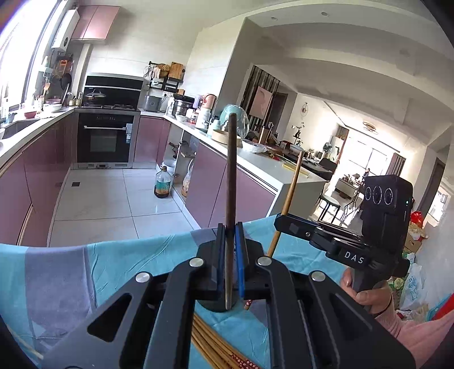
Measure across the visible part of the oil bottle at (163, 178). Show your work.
Real size ≈ 34.9 cm
Edge pixels: (160, 198), (166, 165)
Size in the image = √((166 − 160)² + (198 − 165)²) = 34 px
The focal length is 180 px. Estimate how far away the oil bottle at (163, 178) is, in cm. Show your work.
Distance = focal length × real size ÷ size in the image = 180 × 34.9 ÷ 34 = 184.8 cm
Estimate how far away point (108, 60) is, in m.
1.571
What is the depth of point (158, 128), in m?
2.080
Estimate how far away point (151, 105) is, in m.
1.953
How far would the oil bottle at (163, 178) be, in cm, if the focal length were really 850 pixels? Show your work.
Distance = focal length × real size ÷ size in the image = 850 × 34.9 ÷ 34 = 872.5 cm
